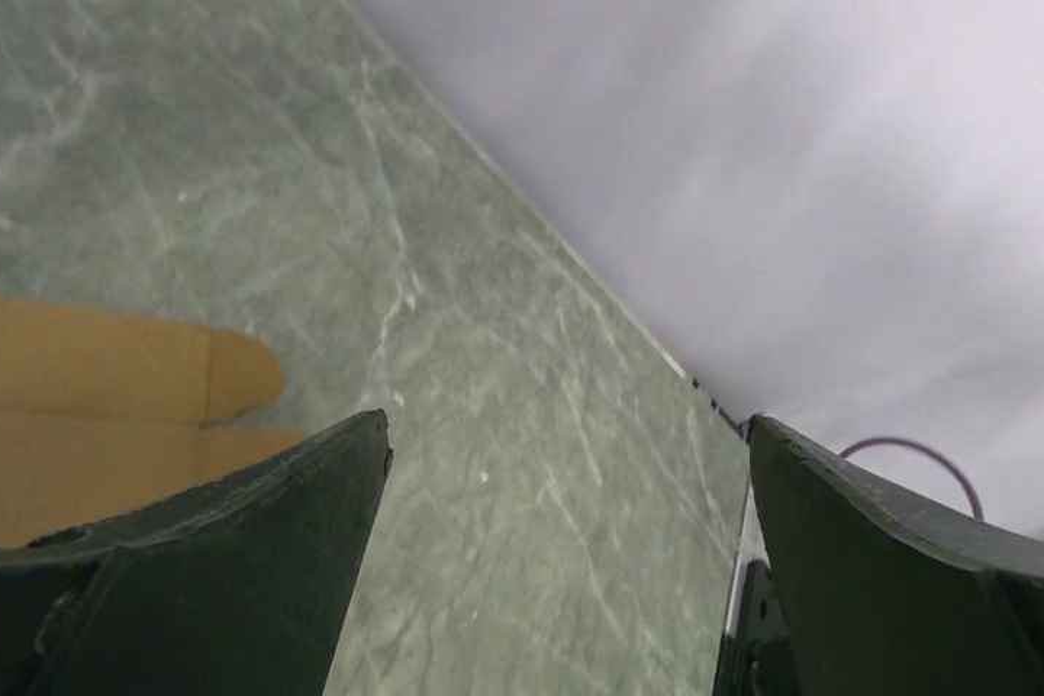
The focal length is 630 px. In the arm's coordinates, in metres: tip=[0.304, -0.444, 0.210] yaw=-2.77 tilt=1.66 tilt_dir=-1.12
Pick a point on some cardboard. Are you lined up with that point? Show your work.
Cardboard: at (103, 383)
Spot straight below the gripper: (265, 648)
Gap right in the image ~ -0.102 m
Gap up in the image ~ 0.078 m
Image right, in the arm's axes = (cos(yaw), sin(yaw)) = (cos(-2.77), sin(-2.77)) = (-0.932, -0.363)
Image up, in the arm's axes = (-sin(yaw), cos(yaw)) = (0.363, -0.932)
Move = gap right * image right + gap up * image up = -0.102 * (-0.932, -0.363) + 0.078 * (0.363, -0.932) = (0.123, -0.036) m
Target = tip + move = (0.304, -0.444) + (0.123, -0.036) = (0.427, -0.480) m
Length of the move = sqrt(0.123**2 + (-0.036)**2) = 0.128 m
Lined up (within 0.02 m)? 0.128 >= 0.02, so no
